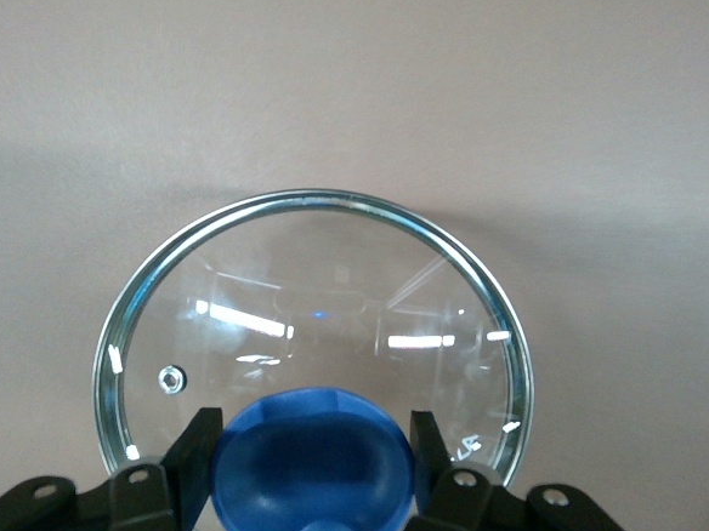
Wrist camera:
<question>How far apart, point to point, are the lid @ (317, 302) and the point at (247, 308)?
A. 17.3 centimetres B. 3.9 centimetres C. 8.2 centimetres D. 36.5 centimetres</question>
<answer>B</answer>
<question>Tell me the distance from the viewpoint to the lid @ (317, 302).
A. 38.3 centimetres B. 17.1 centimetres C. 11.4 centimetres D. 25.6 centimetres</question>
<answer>D</answer>
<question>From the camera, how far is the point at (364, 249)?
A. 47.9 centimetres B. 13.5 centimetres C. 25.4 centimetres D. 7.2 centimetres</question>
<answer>C</answer>
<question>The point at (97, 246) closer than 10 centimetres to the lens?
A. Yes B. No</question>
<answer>B</answer>
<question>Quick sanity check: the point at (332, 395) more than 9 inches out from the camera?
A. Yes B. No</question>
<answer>B</answer>
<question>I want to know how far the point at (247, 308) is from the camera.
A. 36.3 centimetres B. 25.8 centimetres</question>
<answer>B</answer>
